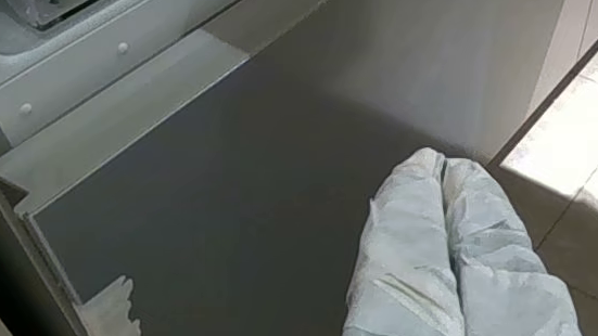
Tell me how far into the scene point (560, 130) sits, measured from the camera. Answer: It's 1.48 meters away.
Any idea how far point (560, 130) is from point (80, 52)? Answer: It comes to 1.21 meters.
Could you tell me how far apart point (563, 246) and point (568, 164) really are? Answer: I get 0.22 meters.
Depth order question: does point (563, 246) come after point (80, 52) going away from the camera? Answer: Yes.
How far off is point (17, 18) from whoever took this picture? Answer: That's 0.46 meters.
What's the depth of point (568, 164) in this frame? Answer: I'd estimate 1.41 meters.
